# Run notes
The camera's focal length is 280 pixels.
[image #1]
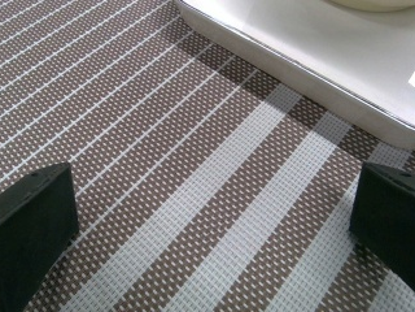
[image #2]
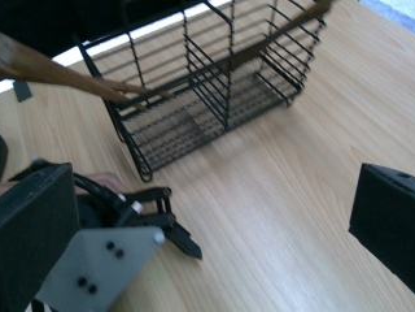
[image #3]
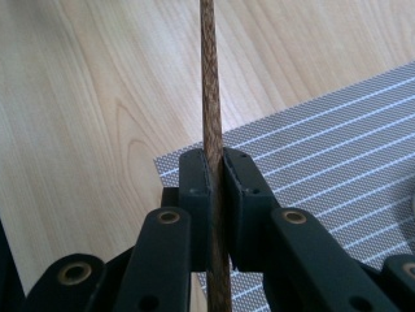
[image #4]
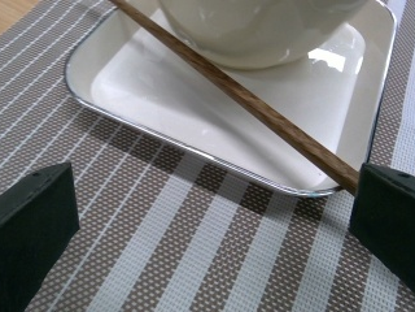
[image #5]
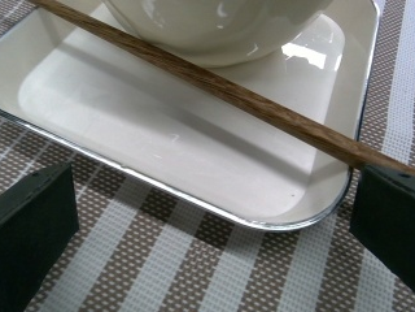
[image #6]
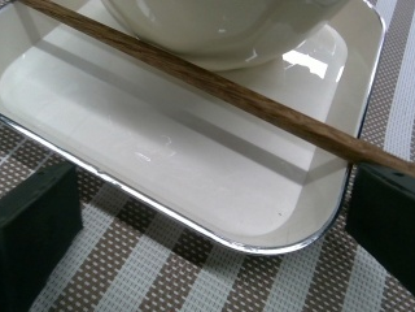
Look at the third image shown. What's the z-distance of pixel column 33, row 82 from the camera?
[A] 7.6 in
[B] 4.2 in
[A]

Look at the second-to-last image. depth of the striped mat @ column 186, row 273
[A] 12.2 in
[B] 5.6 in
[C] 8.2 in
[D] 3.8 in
[D]

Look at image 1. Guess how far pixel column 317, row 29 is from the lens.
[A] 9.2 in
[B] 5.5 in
[B]

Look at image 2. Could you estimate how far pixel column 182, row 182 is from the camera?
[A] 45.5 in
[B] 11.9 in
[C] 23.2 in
[B]

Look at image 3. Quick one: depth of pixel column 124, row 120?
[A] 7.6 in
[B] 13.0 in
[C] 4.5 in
[A]

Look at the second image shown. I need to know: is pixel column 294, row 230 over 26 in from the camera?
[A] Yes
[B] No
[B]

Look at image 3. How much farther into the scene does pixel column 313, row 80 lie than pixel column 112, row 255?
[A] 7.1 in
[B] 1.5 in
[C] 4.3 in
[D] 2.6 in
[B]

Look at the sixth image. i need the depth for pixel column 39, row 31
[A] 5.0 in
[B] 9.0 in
[A]

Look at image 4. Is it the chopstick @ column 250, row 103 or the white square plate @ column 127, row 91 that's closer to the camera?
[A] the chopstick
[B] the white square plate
[A]

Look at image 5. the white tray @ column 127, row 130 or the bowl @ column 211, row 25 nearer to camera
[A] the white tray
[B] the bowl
[B]

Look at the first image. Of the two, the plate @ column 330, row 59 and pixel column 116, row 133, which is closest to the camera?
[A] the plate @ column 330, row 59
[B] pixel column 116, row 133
[B]

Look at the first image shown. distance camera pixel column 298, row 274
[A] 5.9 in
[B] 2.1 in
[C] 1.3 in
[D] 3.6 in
[D]

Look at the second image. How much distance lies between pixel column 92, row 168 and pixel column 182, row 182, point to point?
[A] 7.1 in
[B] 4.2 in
[B]

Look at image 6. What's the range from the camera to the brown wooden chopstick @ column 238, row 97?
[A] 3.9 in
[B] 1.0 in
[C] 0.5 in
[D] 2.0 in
[A]

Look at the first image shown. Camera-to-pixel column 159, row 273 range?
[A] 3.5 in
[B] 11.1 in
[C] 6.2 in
[A]

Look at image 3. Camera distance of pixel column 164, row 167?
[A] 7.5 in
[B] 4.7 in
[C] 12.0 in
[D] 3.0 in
[A]

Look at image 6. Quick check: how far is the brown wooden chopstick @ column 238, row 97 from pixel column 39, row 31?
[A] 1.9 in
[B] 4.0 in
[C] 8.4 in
[B]

